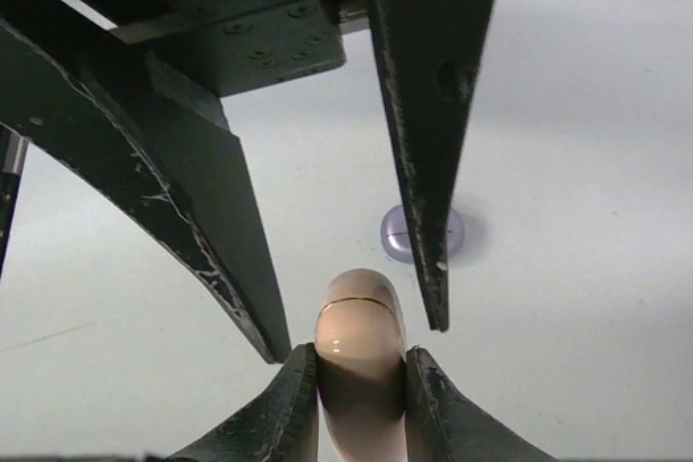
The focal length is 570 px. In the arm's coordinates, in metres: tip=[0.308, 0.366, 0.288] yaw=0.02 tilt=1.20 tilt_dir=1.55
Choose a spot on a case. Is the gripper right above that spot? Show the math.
Case: pixel (363, 372)
Where the gripper would land: (365, 359)
Gap right in the picture ≈ -0.002 m
Gap up in the picture ≈ -0.006 m
Picture right, in the arm's axes = (cos(yaw), sin(yaw)) = (cos(0.02), sin(0.02)) = (1.000, 0.020)
Picture up, in the arm's axes = (-sin(yaw), cos(yaw)) = (-0.020, 1.000)
Move = gap right * picture right + gap up * picture up = -0.002 * (1.000, 0.020) + (-0.006) * (-0.020, 1.000) = (-0.002, -0.006) m
New position = tip + move = (0.308, 0.366) + (-0.002, -0.006) = (0.306, 0.360) m
Length of the move = sqrt((-0.002)^2 + (-0.006)^2) = 0.006 m
Lined up (within 0.02 m)? 0.006 < 0.02, so yes
